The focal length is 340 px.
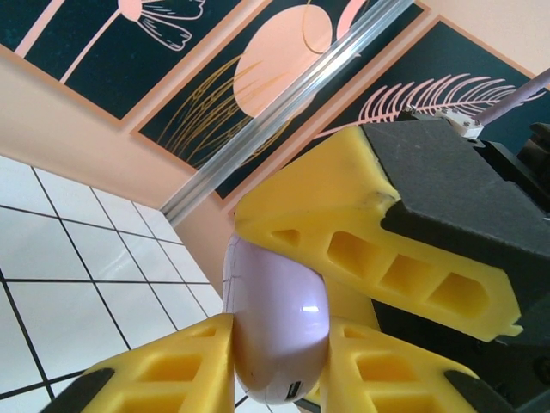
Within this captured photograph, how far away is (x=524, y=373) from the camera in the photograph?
0.09 metres

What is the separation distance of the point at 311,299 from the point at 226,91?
62.1 cm

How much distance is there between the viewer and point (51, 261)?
0.36 metres

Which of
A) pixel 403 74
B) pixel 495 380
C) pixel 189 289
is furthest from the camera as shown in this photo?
pixel 403 74

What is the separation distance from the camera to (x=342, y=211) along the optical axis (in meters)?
0.07

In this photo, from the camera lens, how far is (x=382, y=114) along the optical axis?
71.4 centimetres

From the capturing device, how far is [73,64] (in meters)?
0.43

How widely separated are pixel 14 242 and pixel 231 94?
0.45 meters

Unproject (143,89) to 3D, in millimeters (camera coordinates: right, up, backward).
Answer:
(-201, 184, -521)

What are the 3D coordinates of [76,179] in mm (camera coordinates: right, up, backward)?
(-324, 48, -557)

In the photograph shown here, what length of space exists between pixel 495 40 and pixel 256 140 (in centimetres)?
52.7

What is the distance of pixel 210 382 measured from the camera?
0.06 m

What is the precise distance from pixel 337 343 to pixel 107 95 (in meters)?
0.53

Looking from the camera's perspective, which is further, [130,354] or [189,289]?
[189,289]

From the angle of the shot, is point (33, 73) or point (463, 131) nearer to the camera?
point (463, 131)

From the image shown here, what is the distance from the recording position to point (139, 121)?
0.56 meters

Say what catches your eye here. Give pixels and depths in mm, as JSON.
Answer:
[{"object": "lilac charging case", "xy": [277, 327], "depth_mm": 75}]

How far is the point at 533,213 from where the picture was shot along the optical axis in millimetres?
68
